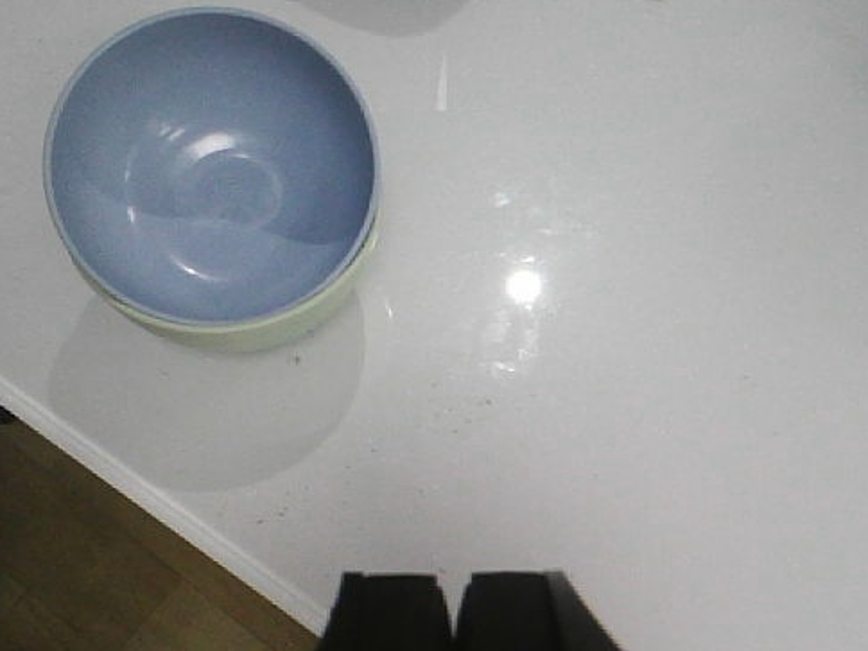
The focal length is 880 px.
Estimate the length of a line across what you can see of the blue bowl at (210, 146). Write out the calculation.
Real span: about 13.3 cm
Opposite edges: (45, 150), (375, 194)
Span in pixels = sqrt((375 - 45)^2 + (194 - 150)^2) = 333 px
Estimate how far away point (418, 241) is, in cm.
44.1
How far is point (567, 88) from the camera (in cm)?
48.7
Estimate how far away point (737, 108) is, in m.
0.48
